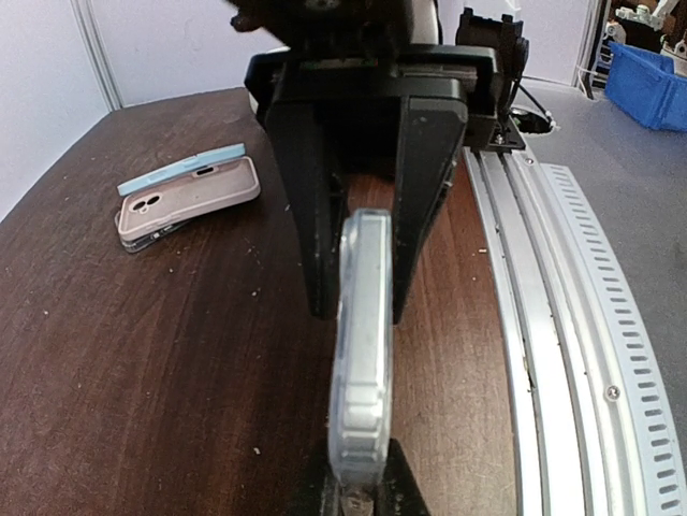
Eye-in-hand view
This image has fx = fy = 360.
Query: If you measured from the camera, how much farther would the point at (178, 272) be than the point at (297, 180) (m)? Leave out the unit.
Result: 0.171
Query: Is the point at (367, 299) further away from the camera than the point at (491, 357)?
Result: Nope
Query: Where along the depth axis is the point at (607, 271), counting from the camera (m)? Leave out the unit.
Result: 0.264
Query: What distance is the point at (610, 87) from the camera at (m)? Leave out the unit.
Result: 0.516
